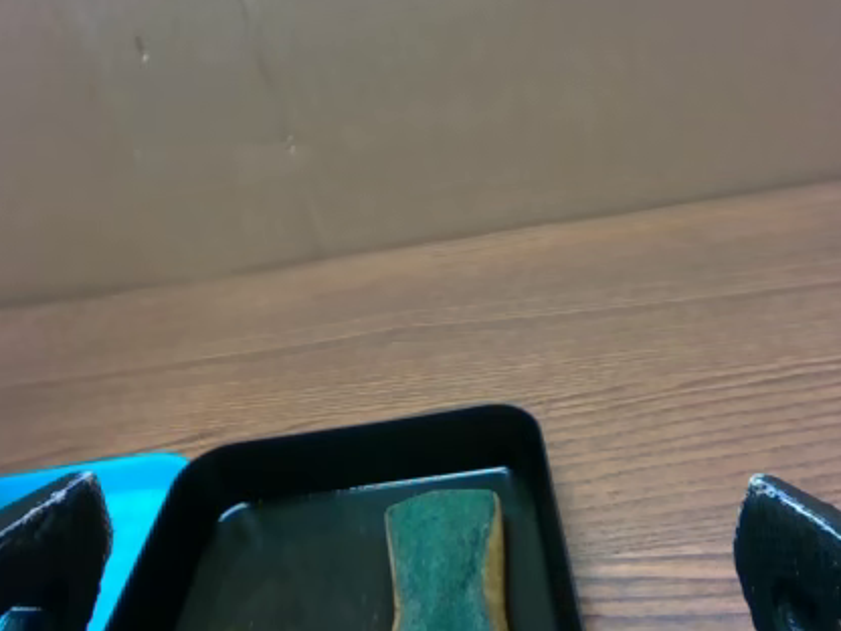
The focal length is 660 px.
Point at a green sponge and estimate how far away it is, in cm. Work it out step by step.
Position in the image: (445, 524)
Opposite edges: (391, 566), (502, 560)
Span in pixels = sqrt((502 - 391)^2 + (566 - 560)^2) = 111 px
Real span ≈ 4.7 cm
Depth = focal length * real span / span in pixels = 660 * 4.7 / 111 = 27.9 cm
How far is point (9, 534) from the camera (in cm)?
7.4
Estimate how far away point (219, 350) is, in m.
0.53
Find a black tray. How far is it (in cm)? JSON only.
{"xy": [265, 555], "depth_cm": 32.6}
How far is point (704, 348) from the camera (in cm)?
40.8
